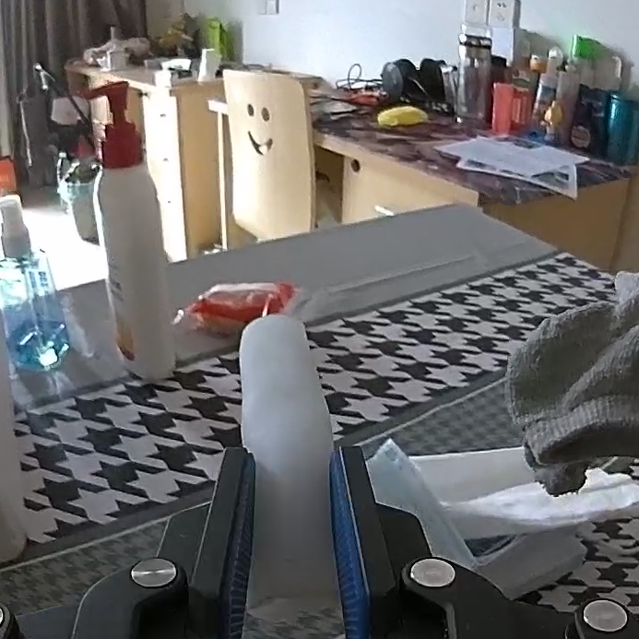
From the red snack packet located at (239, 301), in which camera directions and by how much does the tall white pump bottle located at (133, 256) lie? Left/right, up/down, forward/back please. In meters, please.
Left by 0.058 meters, up by 0.026 meters and back by 0.092 meters.
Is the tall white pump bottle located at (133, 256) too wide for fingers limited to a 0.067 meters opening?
No.
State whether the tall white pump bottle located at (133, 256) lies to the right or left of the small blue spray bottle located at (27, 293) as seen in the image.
Right.
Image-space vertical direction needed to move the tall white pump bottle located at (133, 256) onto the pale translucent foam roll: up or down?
Down.
